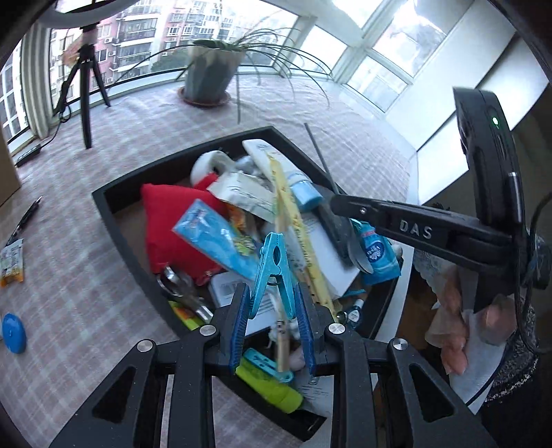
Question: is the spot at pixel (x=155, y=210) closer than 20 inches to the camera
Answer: yes

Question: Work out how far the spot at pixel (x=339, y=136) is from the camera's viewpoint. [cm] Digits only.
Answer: 61.0

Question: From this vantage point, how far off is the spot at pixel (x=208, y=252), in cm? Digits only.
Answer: 16.8

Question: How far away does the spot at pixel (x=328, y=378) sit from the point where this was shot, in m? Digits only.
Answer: 0.185

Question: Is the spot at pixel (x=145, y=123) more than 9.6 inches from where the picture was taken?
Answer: yes

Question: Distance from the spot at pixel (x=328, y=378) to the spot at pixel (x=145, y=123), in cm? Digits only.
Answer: 50.2

